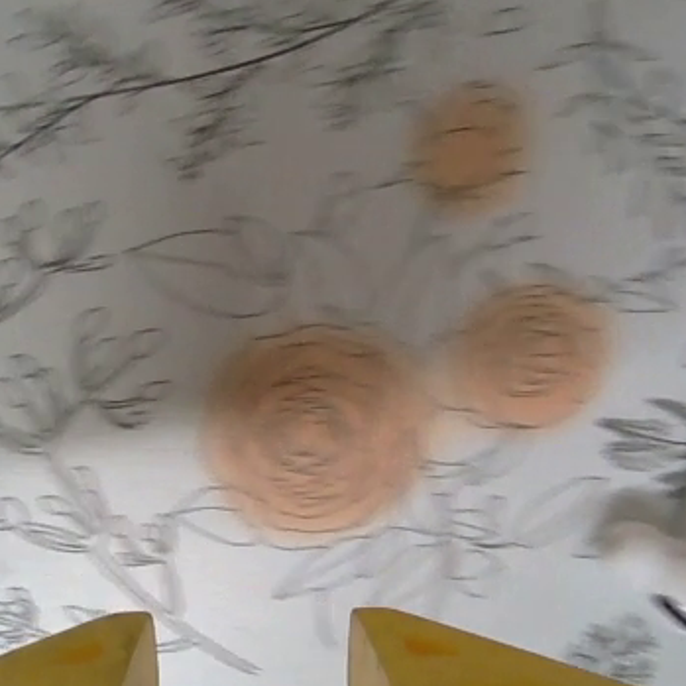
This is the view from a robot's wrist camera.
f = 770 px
How far in the gripper's pointing direction does the earbud located at (679, 569) lie beyond the fingertips?
Answer: Approx. 4.6 cm.
Relative to the hand, does the earbud located at (679, 569) fall on the left or right?
Answer: Right.
